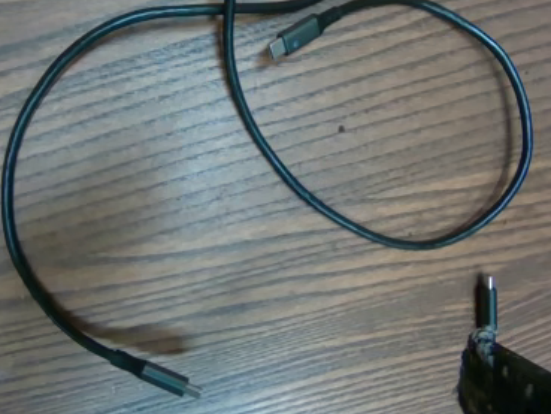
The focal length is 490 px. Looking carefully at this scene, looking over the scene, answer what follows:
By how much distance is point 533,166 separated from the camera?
0.926 feet

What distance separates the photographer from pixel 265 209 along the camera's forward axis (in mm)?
241

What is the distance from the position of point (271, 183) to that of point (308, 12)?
88mm

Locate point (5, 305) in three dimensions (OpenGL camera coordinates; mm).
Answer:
(-123, -45, -211)

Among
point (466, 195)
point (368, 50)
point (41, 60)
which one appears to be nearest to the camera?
point (41, 60)

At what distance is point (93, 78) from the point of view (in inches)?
8.46

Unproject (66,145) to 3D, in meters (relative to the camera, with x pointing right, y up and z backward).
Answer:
(-0.096, 0.028, -0.214)

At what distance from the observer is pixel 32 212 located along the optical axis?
211 mm

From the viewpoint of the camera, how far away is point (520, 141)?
0.28 metres

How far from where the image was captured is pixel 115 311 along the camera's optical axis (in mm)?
224

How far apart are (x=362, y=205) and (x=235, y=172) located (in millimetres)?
69

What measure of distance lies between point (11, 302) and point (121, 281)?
0.164ft

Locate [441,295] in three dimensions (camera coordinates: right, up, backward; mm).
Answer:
(88, -47, -271)

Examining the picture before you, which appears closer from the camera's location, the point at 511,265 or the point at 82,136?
the point at 82,136

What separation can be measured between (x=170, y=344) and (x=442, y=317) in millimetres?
146

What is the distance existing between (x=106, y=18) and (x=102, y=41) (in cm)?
1.1

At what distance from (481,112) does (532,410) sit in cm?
22.0

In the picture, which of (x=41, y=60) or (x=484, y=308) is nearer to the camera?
(x=41, y=60)

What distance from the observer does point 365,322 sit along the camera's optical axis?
10.23 inches

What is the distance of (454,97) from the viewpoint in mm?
266

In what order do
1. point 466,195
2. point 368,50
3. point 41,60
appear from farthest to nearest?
point 466,195
point 368,50
point 41,60

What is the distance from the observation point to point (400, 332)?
0.27 metres

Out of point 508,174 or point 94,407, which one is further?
point 508,174
